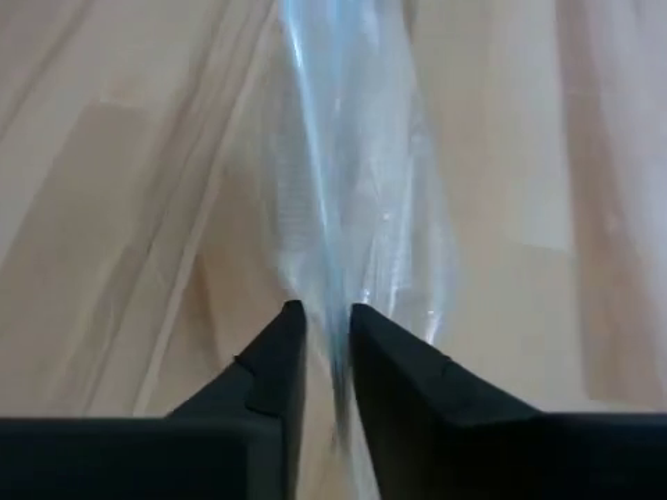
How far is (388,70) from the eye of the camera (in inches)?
10.94

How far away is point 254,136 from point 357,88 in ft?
0.22

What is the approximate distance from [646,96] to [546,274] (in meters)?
0.15

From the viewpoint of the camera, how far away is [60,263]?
0.21 metres

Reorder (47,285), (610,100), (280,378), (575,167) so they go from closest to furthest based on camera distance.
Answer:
(280,378), (47,285), (575,167), (610,100)

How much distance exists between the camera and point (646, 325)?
0.22 metres

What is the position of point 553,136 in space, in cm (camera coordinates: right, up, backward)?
(12.6, 6.5, -26.7)

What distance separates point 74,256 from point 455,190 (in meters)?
0.20

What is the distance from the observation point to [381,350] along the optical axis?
8.1 cm

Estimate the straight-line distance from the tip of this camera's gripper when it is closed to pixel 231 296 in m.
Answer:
0.11

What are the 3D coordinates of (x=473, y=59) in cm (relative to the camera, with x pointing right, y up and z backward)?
(8.8, 12.1, -29.1)

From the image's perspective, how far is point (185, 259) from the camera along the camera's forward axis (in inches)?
8.50

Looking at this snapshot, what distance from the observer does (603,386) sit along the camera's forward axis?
0.21m

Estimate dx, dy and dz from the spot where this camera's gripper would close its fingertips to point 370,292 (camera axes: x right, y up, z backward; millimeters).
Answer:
(15, -2, -102)

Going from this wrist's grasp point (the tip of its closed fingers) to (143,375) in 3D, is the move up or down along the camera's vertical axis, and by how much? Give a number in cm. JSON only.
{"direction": "down", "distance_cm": 3.7}

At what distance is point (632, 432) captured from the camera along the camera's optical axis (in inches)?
1.46

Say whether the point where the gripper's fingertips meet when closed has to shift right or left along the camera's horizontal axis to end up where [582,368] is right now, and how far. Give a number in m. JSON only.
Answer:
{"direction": "right", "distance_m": 0.109}

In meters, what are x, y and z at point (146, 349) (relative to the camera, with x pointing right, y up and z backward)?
(-0.084, -0.044, -0.195)

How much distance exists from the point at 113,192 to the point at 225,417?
20.6 cm

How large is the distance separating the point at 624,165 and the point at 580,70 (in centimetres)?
7.4

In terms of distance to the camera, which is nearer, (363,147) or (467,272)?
(467,272)

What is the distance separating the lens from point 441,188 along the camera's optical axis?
24.6cm

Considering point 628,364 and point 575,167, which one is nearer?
point 628,364

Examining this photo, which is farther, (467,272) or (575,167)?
(575,167)

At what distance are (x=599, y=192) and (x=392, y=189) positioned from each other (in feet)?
0.37

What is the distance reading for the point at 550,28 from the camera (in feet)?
1.01

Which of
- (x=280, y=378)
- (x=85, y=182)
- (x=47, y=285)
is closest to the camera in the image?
(x=280, y=378)
